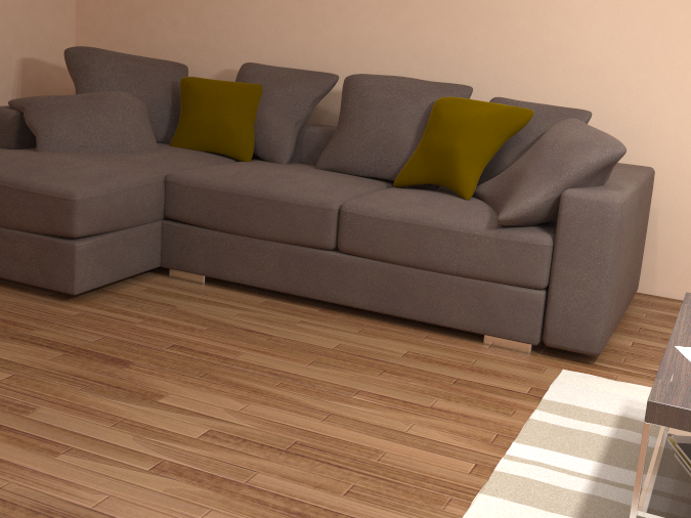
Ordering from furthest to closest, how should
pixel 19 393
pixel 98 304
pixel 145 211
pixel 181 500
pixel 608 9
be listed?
pixel 608 9 > pixel 145 211 > pixel 98 304 > pixel 19 393 > pixel 181 500

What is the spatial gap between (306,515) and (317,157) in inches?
121

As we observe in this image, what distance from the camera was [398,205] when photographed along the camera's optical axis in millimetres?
4278

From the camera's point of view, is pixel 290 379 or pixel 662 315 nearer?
pixel 290 379

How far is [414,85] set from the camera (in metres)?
5.01

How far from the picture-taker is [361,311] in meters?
4.48

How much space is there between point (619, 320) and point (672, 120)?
51.1 inches

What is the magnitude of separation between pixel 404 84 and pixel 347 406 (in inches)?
89.6

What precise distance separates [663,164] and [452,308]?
5.65 ft

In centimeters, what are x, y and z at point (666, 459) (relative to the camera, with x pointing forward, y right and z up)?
(251, 89, -55)

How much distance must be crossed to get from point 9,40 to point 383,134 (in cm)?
277

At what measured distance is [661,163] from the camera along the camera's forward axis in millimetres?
5006

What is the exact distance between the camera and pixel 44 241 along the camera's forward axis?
425 centimetres

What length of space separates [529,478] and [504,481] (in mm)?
93

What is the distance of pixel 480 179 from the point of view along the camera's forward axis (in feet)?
15.6

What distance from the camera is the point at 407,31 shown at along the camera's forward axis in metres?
5.48

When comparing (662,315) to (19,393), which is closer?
(19,393)

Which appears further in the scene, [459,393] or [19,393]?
[459,393]

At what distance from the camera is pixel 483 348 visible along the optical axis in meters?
4.09

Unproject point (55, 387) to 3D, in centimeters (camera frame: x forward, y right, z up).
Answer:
(335, -105, -46)

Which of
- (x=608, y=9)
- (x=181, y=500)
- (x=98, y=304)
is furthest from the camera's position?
(x=608, y=9)

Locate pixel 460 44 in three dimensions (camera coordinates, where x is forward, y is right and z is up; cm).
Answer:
(536, 69, 128)

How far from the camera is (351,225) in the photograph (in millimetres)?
4278
